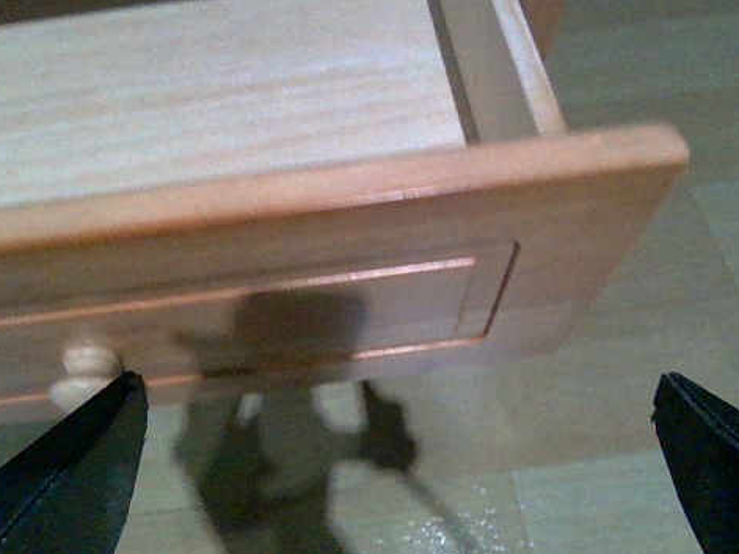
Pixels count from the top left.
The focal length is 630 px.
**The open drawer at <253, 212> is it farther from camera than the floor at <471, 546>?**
nope

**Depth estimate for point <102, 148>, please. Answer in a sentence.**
From the viewpoint of this photo, point <102, 148> is 310 mm away.

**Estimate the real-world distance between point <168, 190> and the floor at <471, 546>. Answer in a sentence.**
The vector from point <168, 190> to the floor at <471, 546> has a length of 446 mm.

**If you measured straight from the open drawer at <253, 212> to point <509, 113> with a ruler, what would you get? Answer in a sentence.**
The segment joining the open drawer at <253, 212> and point <509, 113> has a length of 133 mm.

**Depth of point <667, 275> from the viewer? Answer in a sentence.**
Point <667, 275> sits 615 mm from the camera.

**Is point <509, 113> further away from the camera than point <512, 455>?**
nope

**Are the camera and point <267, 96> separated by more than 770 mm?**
nope

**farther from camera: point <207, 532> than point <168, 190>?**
yep

